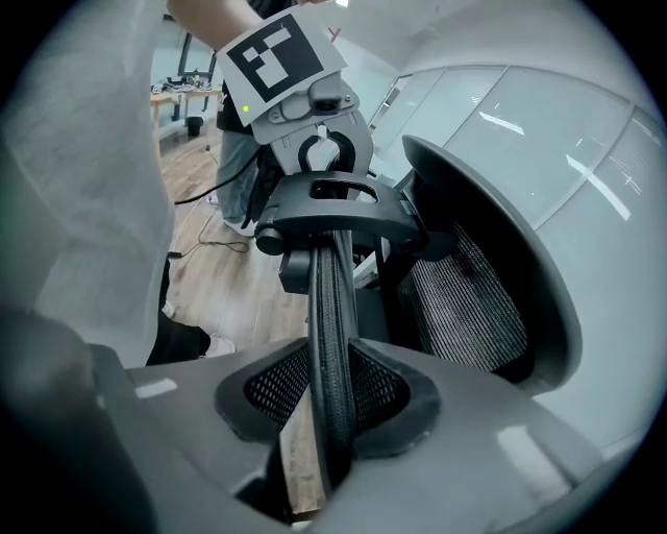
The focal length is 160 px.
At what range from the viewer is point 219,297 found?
2.832ft

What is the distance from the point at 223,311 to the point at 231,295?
11.5cm

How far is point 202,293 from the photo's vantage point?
822 millimetres

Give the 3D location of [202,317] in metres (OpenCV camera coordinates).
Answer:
(-0.787, 0.313, 0.757)

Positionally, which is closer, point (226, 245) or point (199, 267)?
point (199, 267)

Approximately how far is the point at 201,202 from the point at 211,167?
69.2 cm

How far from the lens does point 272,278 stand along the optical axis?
109.4 centimetres

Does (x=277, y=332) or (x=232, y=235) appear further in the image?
(x=232, y=235)

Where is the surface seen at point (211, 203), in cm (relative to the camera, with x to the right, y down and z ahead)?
(-110.3, -54.9, 114.8)

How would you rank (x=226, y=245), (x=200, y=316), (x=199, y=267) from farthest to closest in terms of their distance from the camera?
1. (x=226, y=245)
2. (x=199, y=267)
3. (x=200, y=316)

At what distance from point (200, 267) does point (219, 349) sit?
1.844ft

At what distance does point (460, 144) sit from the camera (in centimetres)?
92.2

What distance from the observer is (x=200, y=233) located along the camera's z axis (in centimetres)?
99.4

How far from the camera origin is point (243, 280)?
39.19 inches

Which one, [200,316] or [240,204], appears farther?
[240,204]

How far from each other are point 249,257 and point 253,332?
0.55m

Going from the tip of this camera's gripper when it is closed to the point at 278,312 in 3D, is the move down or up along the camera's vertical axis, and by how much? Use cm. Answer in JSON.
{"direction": "down", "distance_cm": 26.1}

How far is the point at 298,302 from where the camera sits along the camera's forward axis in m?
1.10

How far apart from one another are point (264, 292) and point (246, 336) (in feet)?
1.01

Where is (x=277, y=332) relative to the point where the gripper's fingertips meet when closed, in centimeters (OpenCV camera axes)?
(-35.4, 37.3, 82.2)

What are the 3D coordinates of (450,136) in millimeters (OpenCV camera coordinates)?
(1074, -1194, 1011)

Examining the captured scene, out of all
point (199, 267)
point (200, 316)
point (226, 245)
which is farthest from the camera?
point (226, 245)

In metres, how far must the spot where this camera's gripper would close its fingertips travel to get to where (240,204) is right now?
1.25

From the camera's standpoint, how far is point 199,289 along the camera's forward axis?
32.38 inches

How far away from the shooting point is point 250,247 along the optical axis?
114.0 centimetres

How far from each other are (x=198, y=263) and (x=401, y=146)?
257.8 centimetres
